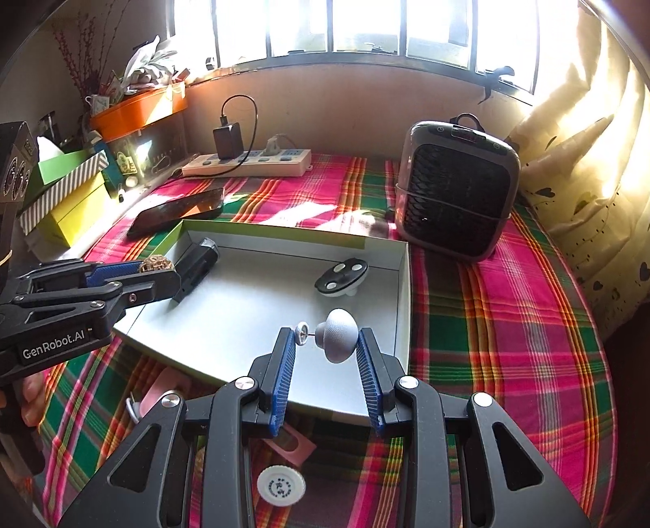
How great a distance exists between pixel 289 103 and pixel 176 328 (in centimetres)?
47.6

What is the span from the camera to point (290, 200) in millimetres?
331

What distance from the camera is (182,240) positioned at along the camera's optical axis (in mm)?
249

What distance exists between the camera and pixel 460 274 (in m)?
0.226

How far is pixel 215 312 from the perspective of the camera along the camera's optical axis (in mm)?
200

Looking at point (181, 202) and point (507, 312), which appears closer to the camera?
point (507, 312)

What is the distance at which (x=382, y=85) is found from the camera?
0.363 metres

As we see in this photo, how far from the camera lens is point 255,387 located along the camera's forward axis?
0.074 metres

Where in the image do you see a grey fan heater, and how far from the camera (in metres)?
(457, 189), 0.190 metres

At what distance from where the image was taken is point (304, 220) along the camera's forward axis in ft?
0.957

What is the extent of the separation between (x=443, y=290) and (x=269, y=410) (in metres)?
0.196

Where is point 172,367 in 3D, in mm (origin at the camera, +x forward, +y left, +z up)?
(145, 107, -67)

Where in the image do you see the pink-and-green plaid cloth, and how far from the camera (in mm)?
(508, 325), 182 mm

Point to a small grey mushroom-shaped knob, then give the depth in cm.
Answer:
(338, 334), 11.0 cm

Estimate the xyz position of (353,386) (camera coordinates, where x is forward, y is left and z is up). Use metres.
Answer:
(0.156, -0.020, -0.077)

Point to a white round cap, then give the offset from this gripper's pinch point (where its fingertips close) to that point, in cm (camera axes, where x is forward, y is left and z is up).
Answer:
(281, 485), offset (-3.1, 2.4, -8.0)

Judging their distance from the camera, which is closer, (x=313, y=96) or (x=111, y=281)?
(x=111, y=281)

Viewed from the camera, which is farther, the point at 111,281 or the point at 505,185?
the point at 505,185

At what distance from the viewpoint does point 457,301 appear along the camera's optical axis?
0.670 ft

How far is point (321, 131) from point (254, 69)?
21.5 cm

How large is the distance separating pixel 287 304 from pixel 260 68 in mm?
508
